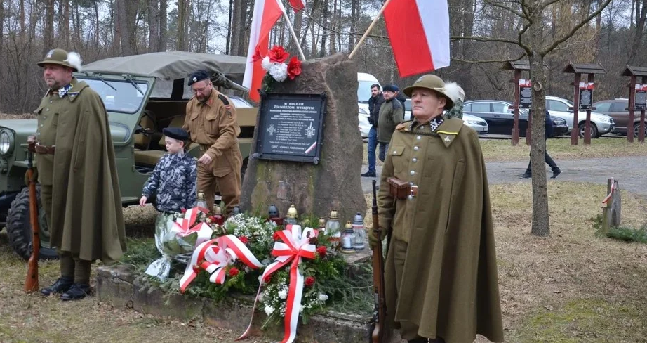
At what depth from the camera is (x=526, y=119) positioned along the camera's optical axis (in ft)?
78.8

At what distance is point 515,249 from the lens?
24.6 feet

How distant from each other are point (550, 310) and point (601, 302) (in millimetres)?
481

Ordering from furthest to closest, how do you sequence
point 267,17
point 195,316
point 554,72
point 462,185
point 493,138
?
point 554,72
point 493,138
point 267,17
point 195,316
point 462,185

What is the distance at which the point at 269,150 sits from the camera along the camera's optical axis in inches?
239

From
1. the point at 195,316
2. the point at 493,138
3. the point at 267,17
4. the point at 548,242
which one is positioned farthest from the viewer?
the point at 493,138

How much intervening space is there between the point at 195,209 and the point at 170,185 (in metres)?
0.64

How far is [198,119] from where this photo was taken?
22.3 feet

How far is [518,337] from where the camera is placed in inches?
196

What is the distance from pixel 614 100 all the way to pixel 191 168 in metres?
23.4

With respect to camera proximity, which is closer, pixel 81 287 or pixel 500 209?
pixel 81 287

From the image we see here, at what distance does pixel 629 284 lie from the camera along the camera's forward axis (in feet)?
20.7

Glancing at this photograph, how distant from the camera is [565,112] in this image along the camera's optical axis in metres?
25.1

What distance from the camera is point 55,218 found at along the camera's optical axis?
5.67 m

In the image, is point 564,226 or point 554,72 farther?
point 554,72

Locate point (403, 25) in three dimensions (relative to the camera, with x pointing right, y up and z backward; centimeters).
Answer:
(65, 119, -596)

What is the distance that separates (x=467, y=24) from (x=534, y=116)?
6317mm

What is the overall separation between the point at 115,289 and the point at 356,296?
6.27 feet

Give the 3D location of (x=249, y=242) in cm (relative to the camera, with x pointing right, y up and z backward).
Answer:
(-53, -51, -519)

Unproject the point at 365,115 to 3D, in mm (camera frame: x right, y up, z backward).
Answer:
(1255, 1680, -21892)

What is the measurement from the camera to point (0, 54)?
2403 centimetres

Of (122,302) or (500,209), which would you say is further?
(500,209)

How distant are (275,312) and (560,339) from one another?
1.93 m
